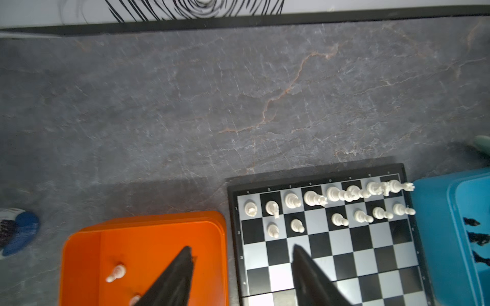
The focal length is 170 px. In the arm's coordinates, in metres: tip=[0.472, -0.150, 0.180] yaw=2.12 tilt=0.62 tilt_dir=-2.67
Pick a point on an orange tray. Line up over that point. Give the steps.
Orange tray: pixel (142, 242)
Where the gripper would land: (236, 210)
Error right in the picture ≈ -0.137 m
Error up in the picture ≈ -0.042 m
Picture right, in the arm's axes = (cos(yaw), sin(yaw)) = (cos(2.12), sin(2.12)) = (-0.522, 0.853)
Picture up, in the arm's axes = (-sin(yaw), cos(yaw)) = (-0.853, -0.522)
Move = error right × picture right + error up × picture up = -0.137 × (-0.522, 0.853) + (-0.042) × (-0.853, -0.522) = (0.107, -0.095) m
Target = tip + move = (0.472, -0.150) + (0.107, -0.095) = (0.579, -0.245) m
Length of the move = √(0.107² + (-0.095)²) = 0.143 m
Lined up before moving (within 0.02 m)? 0.143 ≥ 0.02, so no
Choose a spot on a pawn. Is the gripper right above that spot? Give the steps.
Pawn: pixel (402, 211)
Where the gripper would land: (236, 210)
Error right in the picture ≈ 0.242 m
Error up in the picture ≈ -0.003 m
Picture right, in the arm's axes = (cos(yaw), sin(yaw)) = (cos(2.12), sin(2.12)) = (-0.522, 0.853)
Picture up, in the arm's axes = (-sin(yaw), cos(yaw)) = (-0.853, -0.522)
Move = error right × picture right + error up × picture up = 0.242 × (-0.522, 0.853) + (-0.003) × (-0.853, -0.522) = (-0.124, 0.208) m
Target = tip + move = (0.472, -0.150) + (-0.124, 0.208) = (0.348, 0.058) m
Length of the move = √((-0.124)² + 0.208²) = 0.242 m
Lined up (within 0.02 m)? 0.242 ≥ 0.02, so no
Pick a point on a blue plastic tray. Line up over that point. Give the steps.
Blue plastic tray: pixel (443, 232)
Where the gripper would land: (236, 210)
Error right in the picture ≈ 0.285 m
Error up in the picture ≈ -0.028 m
Picture right, in the arm's axes = (cos(yaw), sin(yaw)) = (cos(2.12), sin(2.12)) = (-0.522, 0.853)
Picture up, in the arm's axes = (-sin(yaw), cos(yaw)) = (-0.853, -0.522)
Move = error right × picture right + error up × picture up = 0.285 × (-0.522, 0.853) + (-0.028) × (-0.853, -0.522) = (-0.125, 0.258) m
Target = tip + move = (0.472, -0.150) + (-0.125, 0.258) = (0.347, 0.108) m
Length of the move = √((-0.125)² + 0.258²) = 0.287 m
Lined up before moving (within 0.02 m)? 0.287 ≥ 0.02, so no
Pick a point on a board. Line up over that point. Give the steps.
Board: pixel (368, 256)
Where the gripper would land: (236, 210)
Error right in the picture ≈ 0.192 m
Error up in the picture ≈ -0.064 m
Picture right, in the arm's axes = (cos(yaw), sin(yaw)) = (cos(2.12), sin(2.12)) = (-0.522, 0.853)
Picture up, in the arm's axes = (-sin(yaw), cos(yaw)) = (-0.853, -0.522)
Move = error right × picture right + error up × picture up = 0.192 × (-0.522, 0.853) + (-0.064) × (-0.853, -0.522) = (-0.046, 0.197) m
Target = tip + move = (0.472, -0.150) + (-0.046, 0.197) = (0.426, 0.047) m
Length of the move = √((-0.046)² + 0.197²) = 0.202 m
Lined up before moving (within 0.02 m)? 0.202 ≥ 0.02, so no
